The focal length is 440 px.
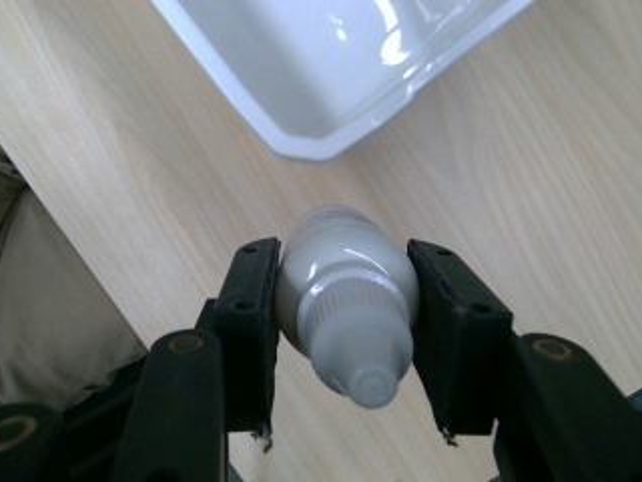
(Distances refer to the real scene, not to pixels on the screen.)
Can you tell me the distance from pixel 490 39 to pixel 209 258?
234 mm

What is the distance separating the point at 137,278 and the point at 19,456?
249 millimetres

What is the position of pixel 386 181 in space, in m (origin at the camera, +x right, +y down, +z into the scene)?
(0.043, -0.040, 0.295)

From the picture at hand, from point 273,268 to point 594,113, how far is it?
1.002 feet

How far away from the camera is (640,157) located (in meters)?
0.317

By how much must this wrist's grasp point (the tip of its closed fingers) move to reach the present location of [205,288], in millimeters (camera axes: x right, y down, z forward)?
(-80, 25, 175)

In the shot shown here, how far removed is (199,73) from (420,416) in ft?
0.928

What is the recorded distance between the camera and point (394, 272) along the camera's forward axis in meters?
0.089

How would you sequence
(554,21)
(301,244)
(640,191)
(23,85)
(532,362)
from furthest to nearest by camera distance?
(640,191) → (554,21) → (23,85) → (301,244) → (532,362)

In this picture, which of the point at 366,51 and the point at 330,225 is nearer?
the point at 330,225

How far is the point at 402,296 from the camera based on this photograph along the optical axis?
85 millimetres

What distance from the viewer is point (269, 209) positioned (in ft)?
0.940

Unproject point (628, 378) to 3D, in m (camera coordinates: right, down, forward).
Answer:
(0.235, 0.105, 0.344)

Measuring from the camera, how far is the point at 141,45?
259mm

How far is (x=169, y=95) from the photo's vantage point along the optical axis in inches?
10.50

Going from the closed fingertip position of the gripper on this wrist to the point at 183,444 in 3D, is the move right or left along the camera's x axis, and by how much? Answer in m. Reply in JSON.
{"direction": "left", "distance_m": 0.019}

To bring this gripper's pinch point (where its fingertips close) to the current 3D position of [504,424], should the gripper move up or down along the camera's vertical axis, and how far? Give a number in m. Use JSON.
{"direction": "down", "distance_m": 0.024}

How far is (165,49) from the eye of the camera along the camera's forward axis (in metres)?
0.262

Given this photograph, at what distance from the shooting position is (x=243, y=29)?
0.877 feet

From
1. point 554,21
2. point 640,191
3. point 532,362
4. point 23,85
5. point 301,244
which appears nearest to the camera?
point 532,362

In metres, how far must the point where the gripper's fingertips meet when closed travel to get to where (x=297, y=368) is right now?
0.211

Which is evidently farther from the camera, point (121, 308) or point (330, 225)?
point (121, 308)

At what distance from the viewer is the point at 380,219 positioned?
29.9 cm

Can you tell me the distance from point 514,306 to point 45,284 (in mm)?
377

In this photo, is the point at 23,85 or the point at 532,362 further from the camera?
the point at 23,85

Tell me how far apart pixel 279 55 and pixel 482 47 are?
0.437ft

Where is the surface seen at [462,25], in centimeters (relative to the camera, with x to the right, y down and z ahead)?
(9.0, -13.9, 28.4)
